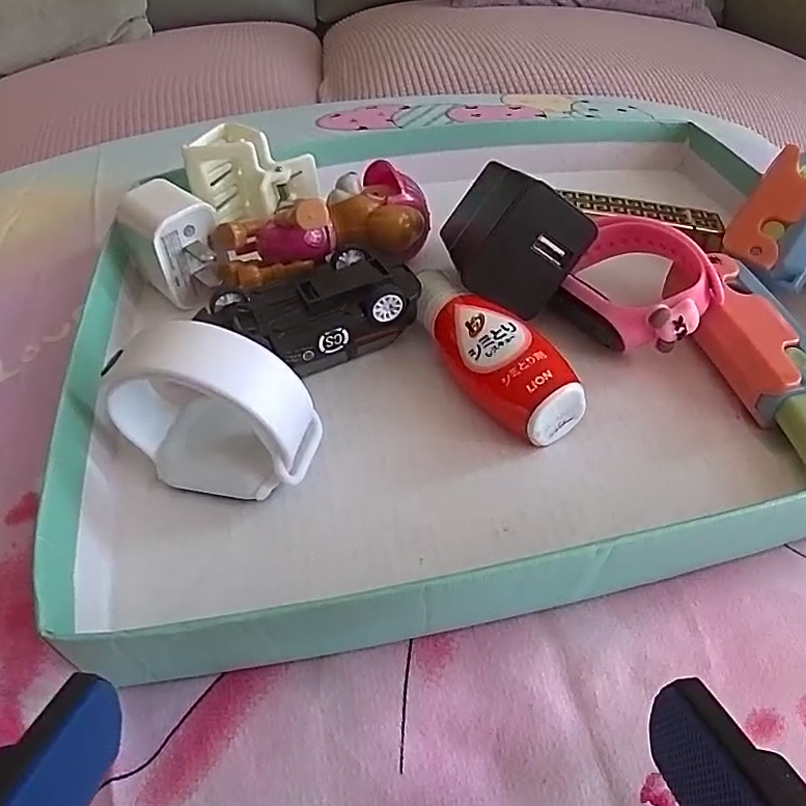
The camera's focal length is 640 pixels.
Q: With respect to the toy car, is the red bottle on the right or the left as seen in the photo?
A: right
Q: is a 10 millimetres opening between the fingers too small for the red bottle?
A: yes
